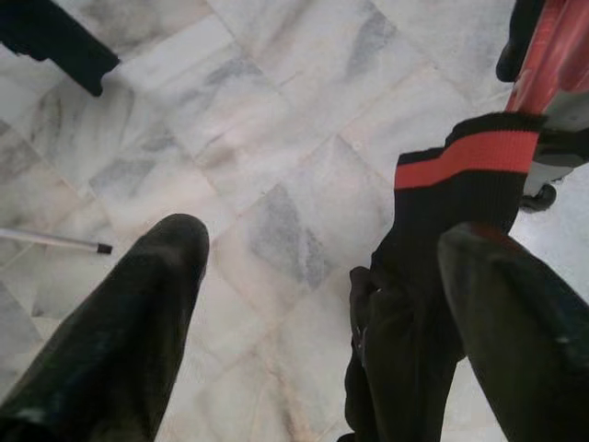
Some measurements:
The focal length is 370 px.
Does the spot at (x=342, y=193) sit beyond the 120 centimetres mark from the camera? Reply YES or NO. NO
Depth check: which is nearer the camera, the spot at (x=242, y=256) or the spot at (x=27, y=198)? The spot at (x=242, y=256) is in front.
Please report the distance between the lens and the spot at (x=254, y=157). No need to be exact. Estimated at 89 centimetres.
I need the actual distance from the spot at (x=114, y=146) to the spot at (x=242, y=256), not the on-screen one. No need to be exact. ~46 centimetres
